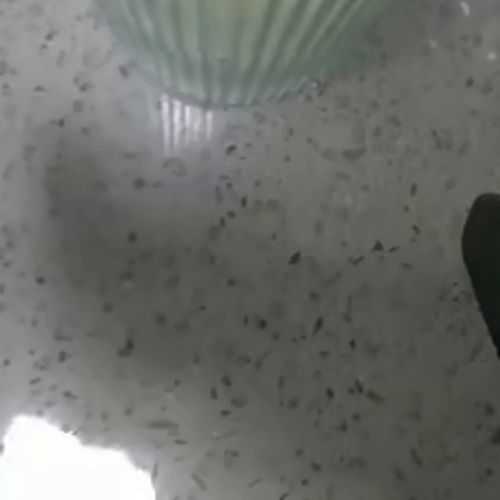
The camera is 17.8 cm above the countertop.
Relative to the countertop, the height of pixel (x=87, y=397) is 0.0 cm.
